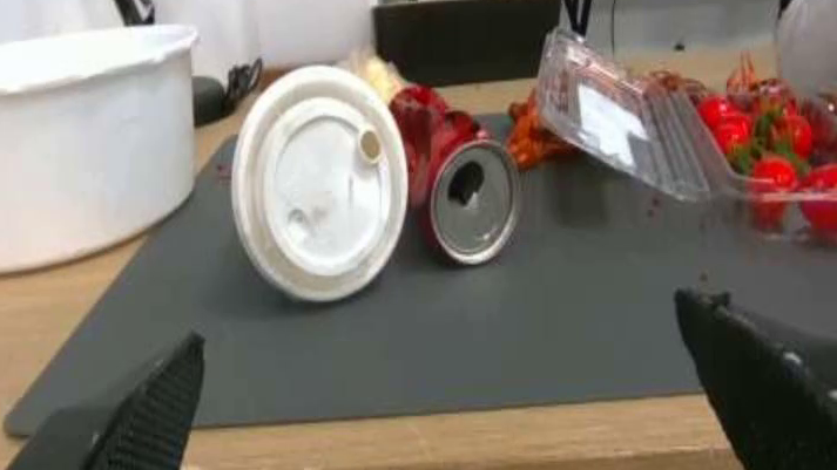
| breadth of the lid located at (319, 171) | 9 cm |
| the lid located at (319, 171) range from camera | 28 cm |
